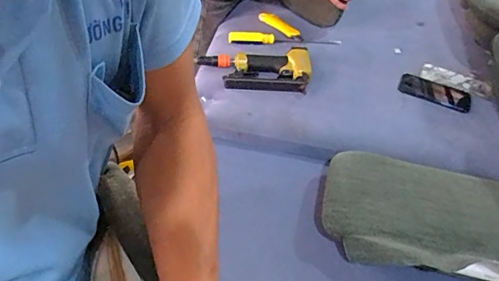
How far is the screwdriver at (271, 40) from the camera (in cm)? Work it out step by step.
Opposite edges: (227, 40), (340, 40)
Actual size parallel to the image plane ≈ 29.5 cm
Apparent size = 340 - 227 = 113 px
Focal length ≈ 410 px
Distance from the camera = focal length × actual size / apparent size = 410 × 29.5 / 113 = 107.0 cm
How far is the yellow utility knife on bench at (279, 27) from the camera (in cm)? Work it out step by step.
Opposite edges: (259, 13), (303, 40)
Actual size parallel to the image plane ≈ 13.8 cm
Apparent size = √((303 - 259)² + (40 - 13)²) = 52 px
Distance from the camera = focal length × actual size / apparent size = 410 × 13.8 / 52 = 108.8 cm
